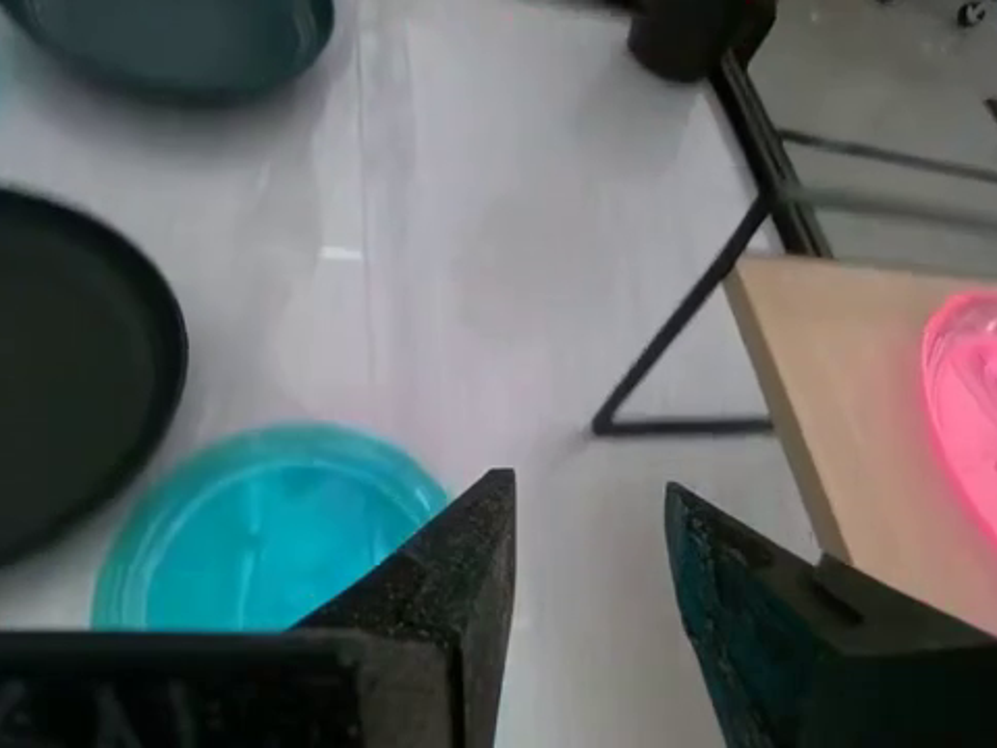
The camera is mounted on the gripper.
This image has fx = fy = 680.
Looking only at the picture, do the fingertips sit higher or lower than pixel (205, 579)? The fingertips are higher in the picture.
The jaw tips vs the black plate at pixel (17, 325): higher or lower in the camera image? The jaw tips are lower in the camera image.
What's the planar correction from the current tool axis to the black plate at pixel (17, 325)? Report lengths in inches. You'd move 9.5in to the left and 1.2in down.
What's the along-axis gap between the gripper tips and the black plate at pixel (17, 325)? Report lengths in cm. 19.9cm forward.
